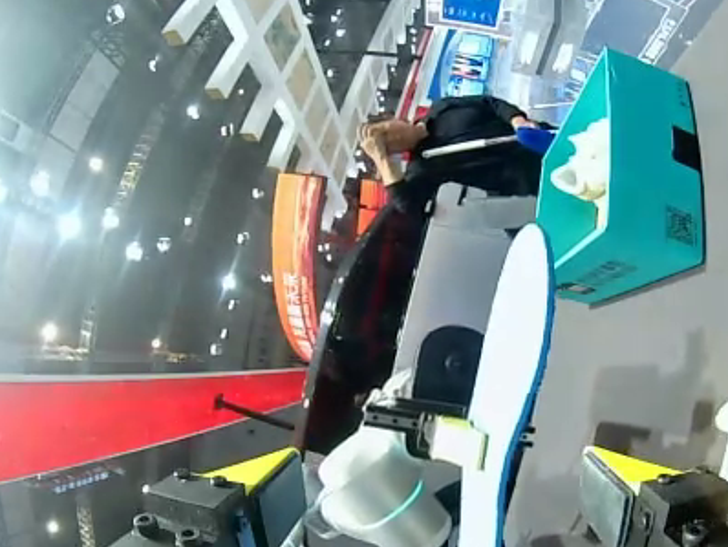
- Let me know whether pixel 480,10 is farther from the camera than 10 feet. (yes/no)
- yes
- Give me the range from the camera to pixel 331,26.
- 23.9 feet
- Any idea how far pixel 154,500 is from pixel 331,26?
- 29.8 feet
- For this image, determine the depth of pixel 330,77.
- 25.2 feet
